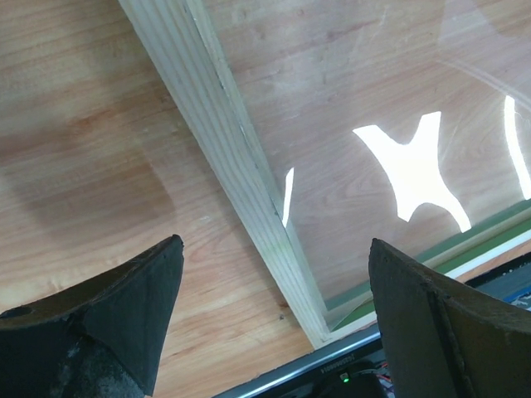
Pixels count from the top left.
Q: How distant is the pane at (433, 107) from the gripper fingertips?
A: 0.102 m
